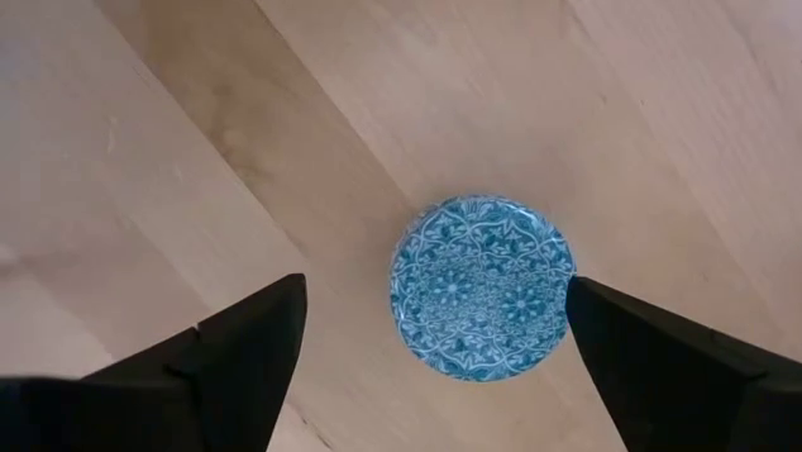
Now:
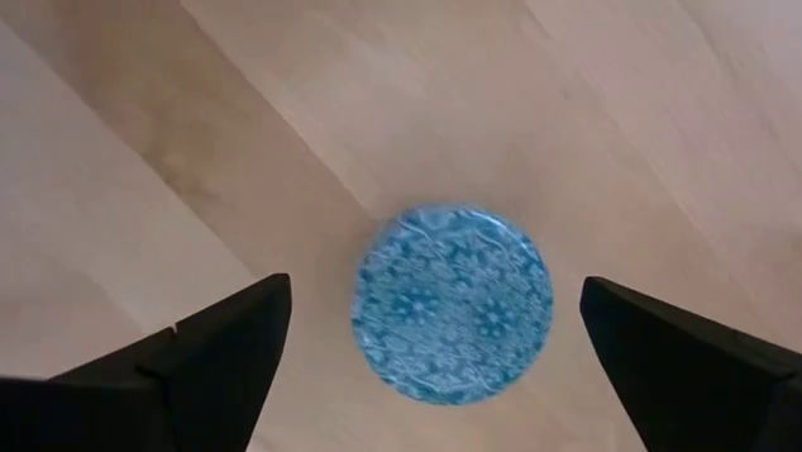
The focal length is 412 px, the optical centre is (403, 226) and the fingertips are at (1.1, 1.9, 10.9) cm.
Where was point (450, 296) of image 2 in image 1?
[482, 281]
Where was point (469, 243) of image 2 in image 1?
[504, 233]
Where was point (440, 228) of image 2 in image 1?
[479, 217]
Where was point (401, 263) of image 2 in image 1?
[440, 247]
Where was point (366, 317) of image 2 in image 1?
[404, 294]
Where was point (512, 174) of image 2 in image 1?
[546, 171]
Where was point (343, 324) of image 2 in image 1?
[382, 299]
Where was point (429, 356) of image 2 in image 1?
[458, 334]
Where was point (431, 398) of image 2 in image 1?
[457, 373]
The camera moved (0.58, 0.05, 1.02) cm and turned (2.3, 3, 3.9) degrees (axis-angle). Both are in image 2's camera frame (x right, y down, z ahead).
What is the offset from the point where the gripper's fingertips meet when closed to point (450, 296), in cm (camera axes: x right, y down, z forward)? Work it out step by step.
In image 1: (482, 281)
Lens distortion: small
With the camera's turn undone = (482, 281) rotated by (-2.3, -3, -3.9) degrees = (464, 293)
Disparity in x = 464 − 450 = 14 px
Pixels from centre = 464 − 403 = 61 px
Depth = (focal length × move right − pixels from centre × move ahead) / disparity = (412 × 0.58 − 61 × 1.02) / 14 = (238.96 − 62.22) / 14 = 176.74 / 14 = 12.6 cm
Right of the camera = (x − centre x) × depth / focal length = (450 − 403) × 12.6 / 412 = 1.4 cm
Down from the camera = (y − centre y) × depth / focal length = (296 − 226) × 12.6 / 412 = 2.1 cm
From the fingertips = (right, down, depth) − fingertips = (1.4, 2.1, 12.6) − (1.1, 1.9, 10.9) = (0.3, 0.2, 1.7) cm
Would closing now pinch that exact spot? maybe
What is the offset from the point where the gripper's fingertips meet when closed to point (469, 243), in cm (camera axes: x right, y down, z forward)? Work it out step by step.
In image 1: (504, 233)
Lens distortion: small
With the camera's turn undone = (504, 233) rotated by (-2.3, -3, -3.9) degrees = (482, 243)
Disparity in x = 482 − 469 = 13 px
Pixels from centre = 482 − 403 = 79 px
Depth = (focal length × move right − pixels from centre × move ahead) / disparity = (412 × 0.58 − 79 × 1.02) / 13 = (238.96 − 80.58) / 13 = 158.38 / 13 = 12.2 cm
Right of the camera = (x − centre x) × depth / focal length = (469 − 403) × 12.2 / 412 = 2.0 cm
Down from the camera = (y − centre y) × depth / focal length = (243 − 226) × 12.2 / 412 = 0.5 cm
From the fingertips = (right, down, depth) − fingertips = (2.0, 0.5, 12.2) − (1.1, 1.9, 10.9) = (0.9, -1.4, 1.3) cm
Would closing now pinch that exact spot? no
